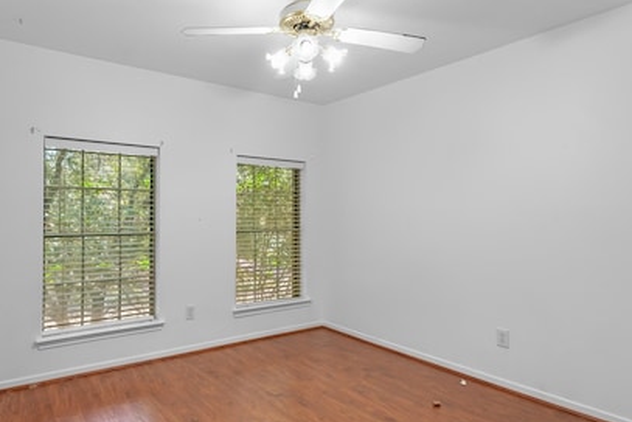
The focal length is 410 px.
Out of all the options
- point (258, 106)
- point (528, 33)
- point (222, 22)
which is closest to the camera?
point (222, 22)

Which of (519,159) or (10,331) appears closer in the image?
(10,331)

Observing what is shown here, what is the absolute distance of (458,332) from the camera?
361 cm

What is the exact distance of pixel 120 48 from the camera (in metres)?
2.92

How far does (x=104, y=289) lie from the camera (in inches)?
125

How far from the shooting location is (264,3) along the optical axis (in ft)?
7.94

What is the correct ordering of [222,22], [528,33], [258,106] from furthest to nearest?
[258,106] > [528,33] > [222,22]

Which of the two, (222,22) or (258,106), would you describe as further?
(258,106)

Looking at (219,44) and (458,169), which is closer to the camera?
(219,44)

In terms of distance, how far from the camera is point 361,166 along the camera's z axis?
4437 mm

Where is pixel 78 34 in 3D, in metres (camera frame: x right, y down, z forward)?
(-1.67, -1.24, 2.65)

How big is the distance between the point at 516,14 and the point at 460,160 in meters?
1.14

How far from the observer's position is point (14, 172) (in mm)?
2696

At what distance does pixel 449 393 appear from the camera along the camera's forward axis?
3.18 m

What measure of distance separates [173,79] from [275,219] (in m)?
1.79

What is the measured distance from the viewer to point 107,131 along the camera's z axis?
315 centimetres

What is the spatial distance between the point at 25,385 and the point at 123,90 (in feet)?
7.93

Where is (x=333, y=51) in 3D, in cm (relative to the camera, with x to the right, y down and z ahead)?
(7, -84, 222)

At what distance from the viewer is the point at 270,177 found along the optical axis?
14.6 ft

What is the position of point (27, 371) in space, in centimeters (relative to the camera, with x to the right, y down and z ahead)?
(-214, 120, 273)

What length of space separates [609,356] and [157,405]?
289 centimetres

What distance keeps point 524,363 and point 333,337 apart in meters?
1.77

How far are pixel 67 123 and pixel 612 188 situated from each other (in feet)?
12.4
